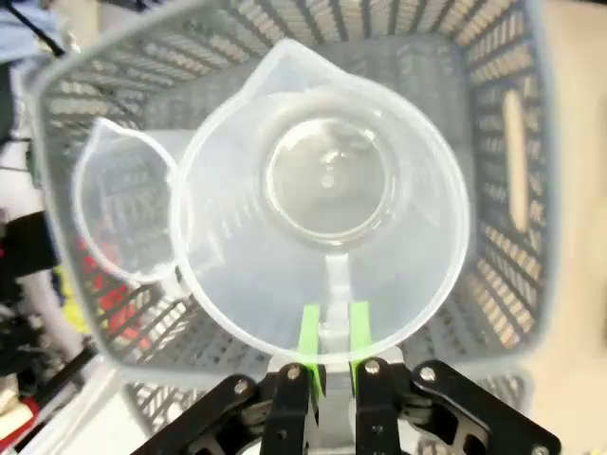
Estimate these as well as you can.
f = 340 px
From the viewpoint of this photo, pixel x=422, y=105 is 24.3 centimeters away.
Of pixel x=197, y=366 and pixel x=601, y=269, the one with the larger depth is pixel x=601, y=269.
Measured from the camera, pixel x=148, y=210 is 25.2 centimeters away.
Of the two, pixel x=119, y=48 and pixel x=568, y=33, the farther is pixel x=568, y=33.
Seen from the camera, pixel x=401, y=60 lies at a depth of 23.6 centimeters.
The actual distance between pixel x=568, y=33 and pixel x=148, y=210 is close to 39.0 centimeters.
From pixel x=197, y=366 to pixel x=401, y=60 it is 26.9 centimeters.
